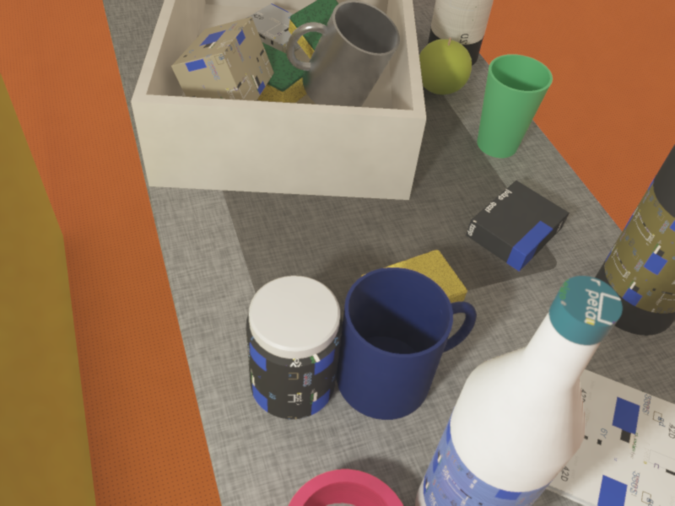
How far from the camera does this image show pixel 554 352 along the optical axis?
337mm

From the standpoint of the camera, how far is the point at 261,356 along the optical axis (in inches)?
20.52

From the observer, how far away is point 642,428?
601 millimetres

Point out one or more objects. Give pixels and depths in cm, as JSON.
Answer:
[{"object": "bottle", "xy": [523, 408], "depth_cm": 37.0}, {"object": "mug", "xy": [398, 327], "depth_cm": 63.6}, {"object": "jar", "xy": [293, 346], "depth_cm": 50.6}, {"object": "box", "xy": [225, 63], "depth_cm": 73.1}]

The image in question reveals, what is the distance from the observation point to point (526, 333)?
2.198 ft

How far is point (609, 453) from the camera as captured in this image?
584mm

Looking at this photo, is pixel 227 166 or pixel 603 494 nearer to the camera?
pixel 603 494

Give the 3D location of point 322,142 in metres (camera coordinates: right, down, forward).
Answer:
(-0.016, -0.118, 0.712)

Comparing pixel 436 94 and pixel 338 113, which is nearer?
pixel 338 113

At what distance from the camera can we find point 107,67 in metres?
2.352

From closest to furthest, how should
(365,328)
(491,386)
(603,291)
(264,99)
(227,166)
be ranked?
1. (603,291)
2. (491,386)
3. (365,328)
4. (227,166)
5. (264,99)

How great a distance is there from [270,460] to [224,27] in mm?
513

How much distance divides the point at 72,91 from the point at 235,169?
176.0 centimetres

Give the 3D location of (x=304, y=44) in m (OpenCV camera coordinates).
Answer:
(-0.044, -0.278, 0.890)

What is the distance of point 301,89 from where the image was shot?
867 millimetres

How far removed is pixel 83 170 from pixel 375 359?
1725 mm

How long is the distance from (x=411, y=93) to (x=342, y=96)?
0.370 feet

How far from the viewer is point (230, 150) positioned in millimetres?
722
